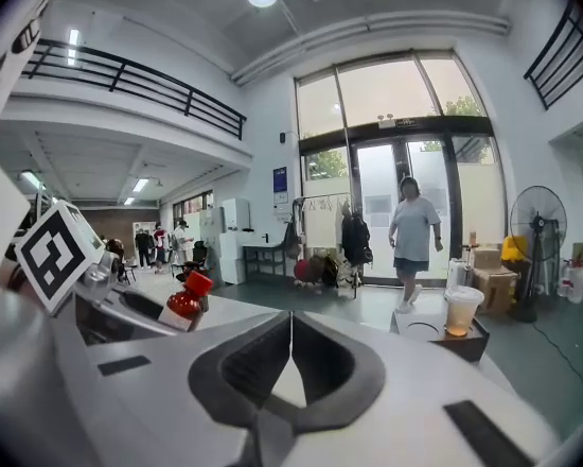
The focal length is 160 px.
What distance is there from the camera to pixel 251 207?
10.407 ft

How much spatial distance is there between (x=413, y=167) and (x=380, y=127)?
833 millimetres

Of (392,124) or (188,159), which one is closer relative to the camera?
(392,124)

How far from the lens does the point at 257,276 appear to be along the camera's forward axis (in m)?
3.091

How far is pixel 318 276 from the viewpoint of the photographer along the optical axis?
8.217ft

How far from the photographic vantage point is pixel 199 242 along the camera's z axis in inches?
131.95

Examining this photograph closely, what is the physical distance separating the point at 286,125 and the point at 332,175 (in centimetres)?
128.8

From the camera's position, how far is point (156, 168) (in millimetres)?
2748

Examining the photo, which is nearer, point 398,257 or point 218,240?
point 398,257

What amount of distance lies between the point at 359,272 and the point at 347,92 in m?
3.288

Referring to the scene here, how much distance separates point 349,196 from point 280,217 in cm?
122.8

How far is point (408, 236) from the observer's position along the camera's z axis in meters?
1.523

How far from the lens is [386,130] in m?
2.058

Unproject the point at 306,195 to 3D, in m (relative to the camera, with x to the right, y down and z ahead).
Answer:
(0.287, -0.701, 2.911)

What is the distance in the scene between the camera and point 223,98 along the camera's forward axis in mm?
2636

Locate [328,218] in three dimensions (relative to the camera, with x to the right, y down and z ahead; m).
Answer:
(0.614, -0.257, 2.627)

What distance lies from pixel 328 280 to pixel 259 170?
2.442 m

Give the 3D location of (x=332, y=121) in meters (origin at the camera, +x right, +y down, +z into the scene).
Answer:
(0.741, -2.038, 2.501)

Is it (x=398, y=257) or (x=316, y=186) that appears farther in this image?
(x=316, y=186)

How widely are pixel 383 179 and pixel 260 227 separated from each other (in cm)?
234.8

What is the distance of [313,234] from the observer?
2.795 m
